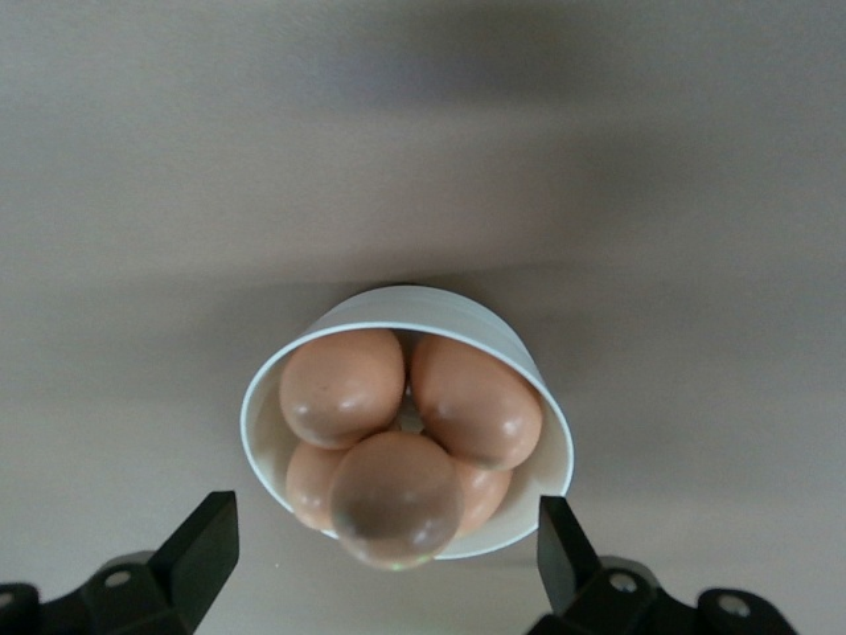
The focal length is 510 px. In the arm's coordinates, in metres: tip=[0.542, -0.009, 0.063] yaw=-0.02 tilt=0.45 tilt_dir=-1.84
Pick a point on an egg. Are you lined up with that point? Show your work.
Egg: at (395, 499)
Where the gripper would land: (392, 505)
Gap right in the picture ≈ 0.002 m
Gap up in the picture ≈ 0.010 m
Picture right, in the arm's axes = (cos(yaw), sin(yaw)) = (cos(-0.02), sin(-0.02)) = (1.000, -0.020)
Picture up, in the arm's axes = (-sin(yaw), cos(yaw)) = (0.020, 1.000)
Move = gap right · picture right + gap up · picture up = 0.002 · (1.000, -0.020) + 0.010 · (0.020, 1.000) = (0.002, 0.010) m
Goal = tip + move = (0.542, -0.009) + (0.002, 0.010) = (0.544, 0.001) m
Length of the move = √(0.002² + 0.010²) = 0.010 m
Lined up (within 0.02 m)? 0.010 < 0.02, so yes
